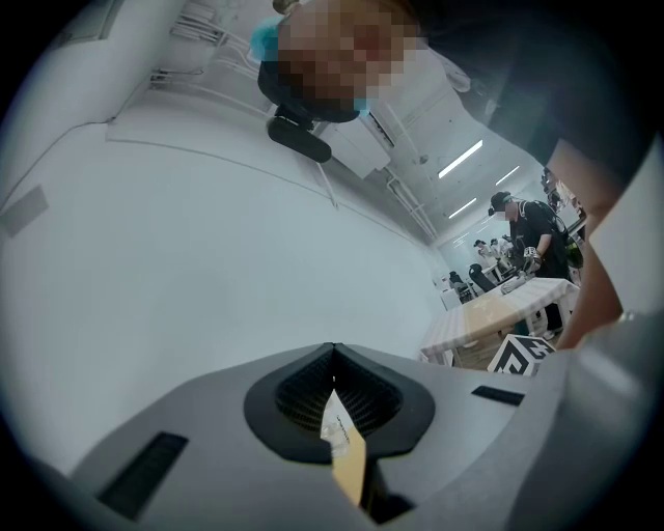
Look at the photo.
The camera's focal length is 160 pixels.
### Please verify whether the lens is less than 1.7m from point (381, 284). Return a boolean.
true

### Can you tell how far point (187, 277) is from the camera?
Somewhere near 0.38m.

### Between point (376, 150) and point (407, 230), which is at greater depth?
Point (407, 230), it's more distant.

